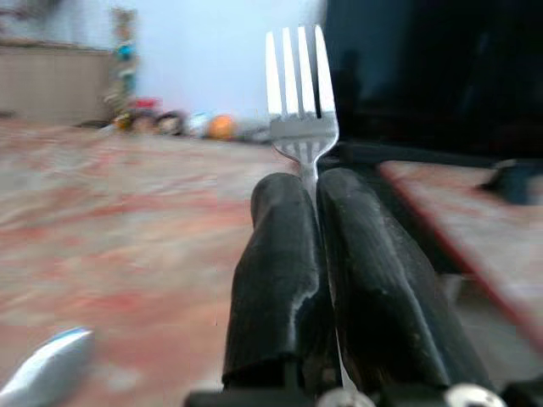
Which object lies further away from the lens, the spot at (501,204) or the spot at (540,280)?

spot at (501,204)

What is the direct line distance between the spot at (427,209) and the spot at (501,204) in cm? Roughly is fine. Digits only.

18

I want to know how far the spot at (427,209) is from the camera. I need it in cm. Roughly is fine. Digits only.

58

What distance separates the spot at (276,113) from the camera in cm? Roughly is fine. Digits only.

12

